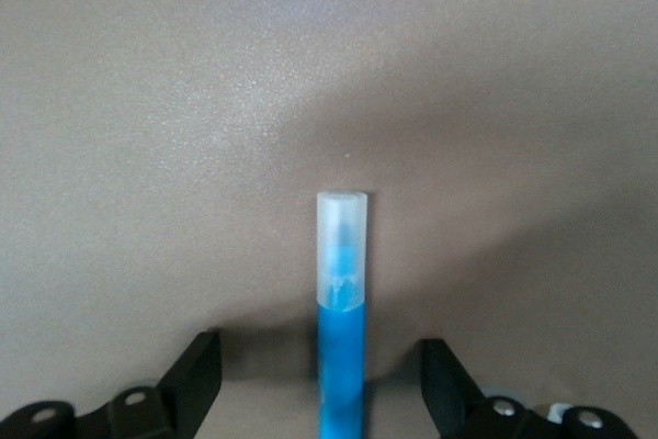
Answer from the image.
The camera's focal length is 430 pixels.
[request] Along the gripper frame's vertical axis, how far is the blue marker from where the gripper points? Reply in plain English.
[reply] The gripper's vertical error to the blue marker, expressed in its own frame, is 13 mm up.
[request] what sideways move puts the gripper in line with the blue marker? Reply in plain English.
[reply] I need to move sideways to line up with the blue marker, and the move is 7 mm right.
